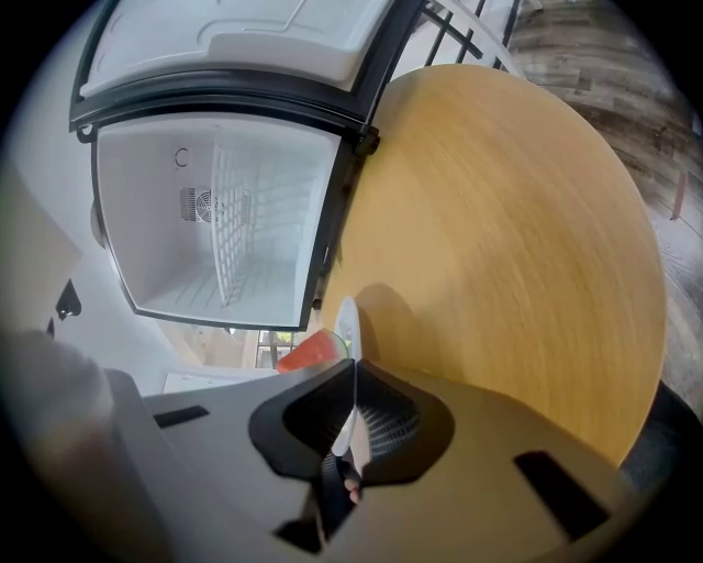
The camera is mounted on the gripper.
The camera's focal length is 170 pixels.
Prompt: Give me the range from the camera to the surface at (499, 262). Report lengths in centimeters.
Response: 6.5

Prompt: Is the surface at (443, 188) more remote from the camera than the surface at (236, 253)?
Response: no

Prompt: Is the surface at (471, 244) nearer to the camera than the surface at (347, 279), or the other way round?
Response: surface at (471, 244)

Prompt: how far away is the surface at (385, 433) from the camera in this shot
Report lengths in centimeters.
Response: 7.4

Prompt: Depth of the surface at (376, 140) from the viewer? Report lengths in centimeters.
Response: 18.1

